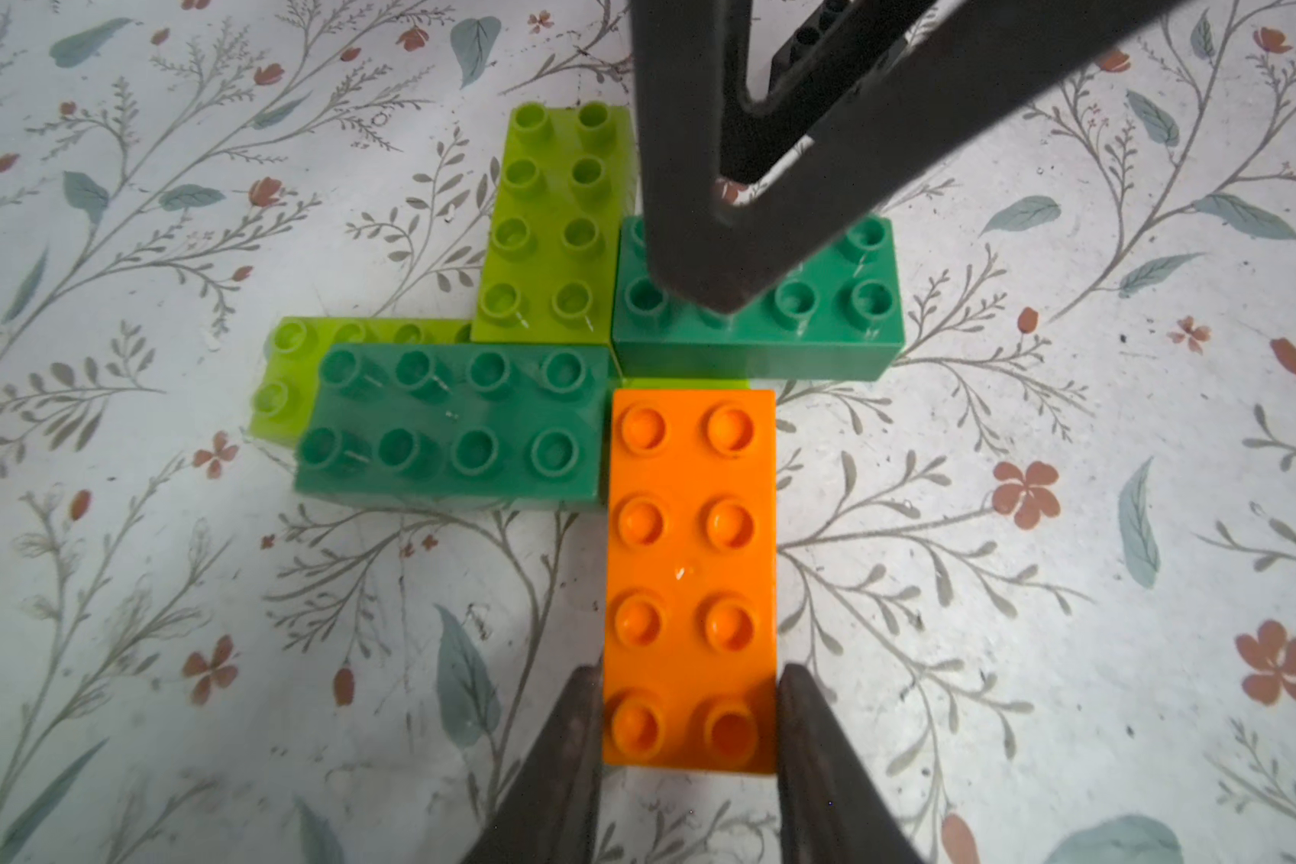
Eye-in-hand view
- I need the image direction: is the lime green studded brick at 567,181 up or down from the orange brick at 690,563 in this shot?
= up
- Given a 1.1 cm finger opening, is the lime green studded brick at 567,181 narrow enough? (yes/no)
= no
